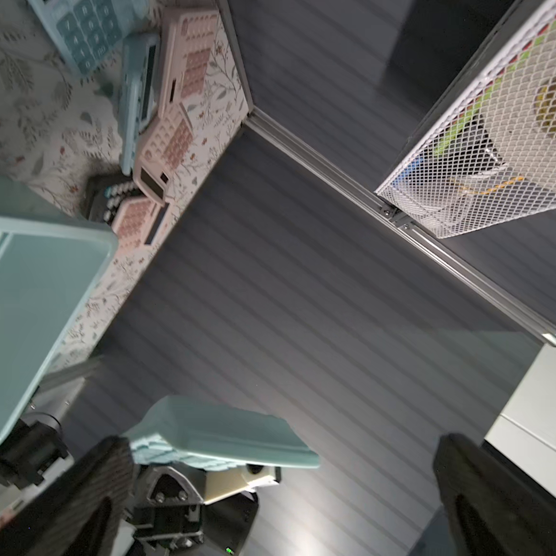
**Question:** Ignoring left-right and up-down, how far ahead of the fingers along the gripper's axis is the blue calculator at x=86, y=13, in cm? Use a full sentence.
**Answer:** Measured along the approach axis, the fingertips are short of the blue calculator at x=86, y=13 by 31.0 cm.

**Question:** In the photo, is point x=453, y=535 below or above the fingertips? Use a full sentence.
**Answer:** In the photo, point x=453, y=535 is below the fingertips.

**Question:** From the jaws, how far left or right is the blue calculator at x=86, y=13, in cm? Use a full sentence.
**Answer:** Laterally, the blue calculator at x=86, y=13 lies away from the gripper tips by 18.1 cm left.

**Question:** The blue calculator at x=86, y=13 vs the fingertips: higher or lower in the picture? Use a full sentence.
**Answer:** The blue calculator at x=86, y=13 is higher in the picture.

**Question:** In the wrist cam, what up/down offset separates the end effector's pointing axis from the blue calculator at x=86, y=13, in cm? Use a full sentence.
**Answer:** The vertical component of the blue calculator at x=86, y=13's offset from the gripper axis, in the wrist image, is 15.2 cm up.

